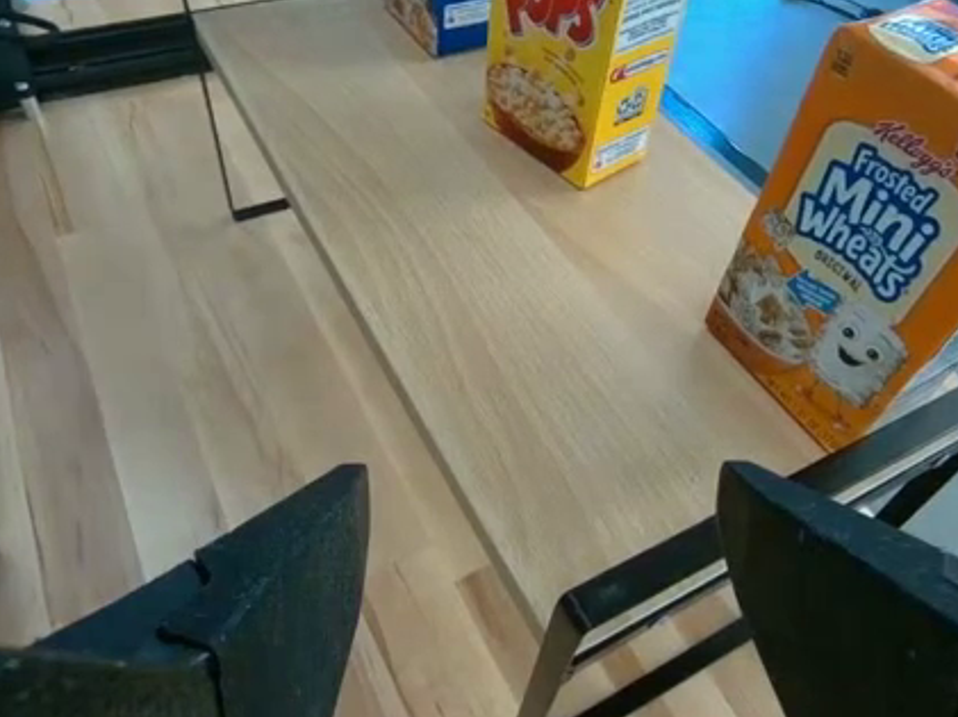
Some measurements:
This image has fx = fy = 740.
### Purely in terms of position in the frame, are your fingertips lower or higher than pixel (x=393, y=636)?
Higher.

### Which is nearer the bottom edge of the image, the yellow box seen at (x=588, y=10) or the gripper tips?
The gripper tips.

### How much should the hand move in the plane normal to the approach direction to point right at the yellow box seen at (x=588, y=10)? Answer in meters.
0.030 to the right, 0.084 up

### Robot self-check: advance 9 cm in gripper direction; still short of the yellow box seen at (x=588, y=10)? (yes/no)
Yes.

